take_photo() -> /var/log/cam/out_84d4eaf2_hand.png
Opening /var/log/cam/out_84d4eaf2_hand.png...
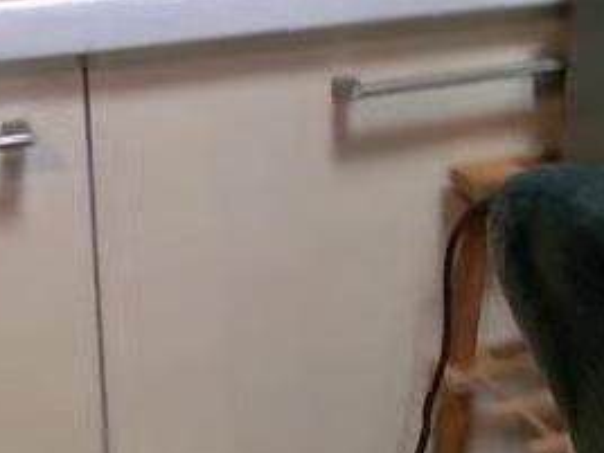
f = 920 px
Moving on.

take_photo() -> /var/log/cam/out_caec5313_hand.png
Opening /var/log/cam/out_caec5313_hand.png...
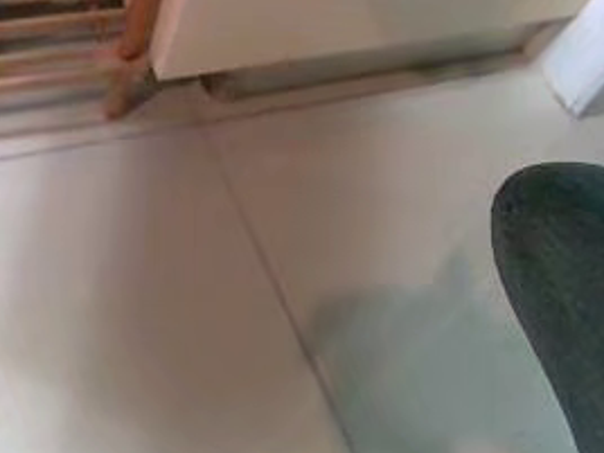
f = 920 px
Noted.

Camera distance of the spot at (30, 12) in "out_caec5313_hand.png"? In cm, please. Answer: About 90.4 cm
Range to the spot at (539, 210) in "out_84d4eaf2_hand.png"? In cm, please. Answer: About 9.9 cm
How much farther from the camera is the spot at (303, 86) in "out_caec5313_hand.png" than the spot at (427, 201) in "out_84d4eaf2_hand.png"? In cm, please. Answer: 24.3 cm
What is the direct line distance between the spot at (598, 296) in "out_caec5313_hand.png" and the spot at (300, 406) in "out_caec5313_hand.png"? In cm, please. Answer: About 77.8 cm
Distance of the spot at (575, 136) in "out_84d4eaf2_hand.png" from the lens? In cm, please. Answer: About 75.3 cm
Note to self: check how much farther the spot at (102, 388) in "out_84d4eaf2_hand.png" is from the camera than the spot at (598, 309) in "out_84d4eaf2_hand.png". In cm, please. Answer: About 62.9 cm
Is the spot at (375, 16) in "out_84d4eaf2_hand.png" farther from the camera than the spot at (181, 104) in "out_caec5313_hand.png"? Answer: No
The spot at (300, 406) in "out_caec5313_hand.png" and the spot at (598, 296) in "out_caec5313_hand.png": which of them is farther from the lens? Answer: The spot at (300, 406) in "out_caec5313_hand.png"
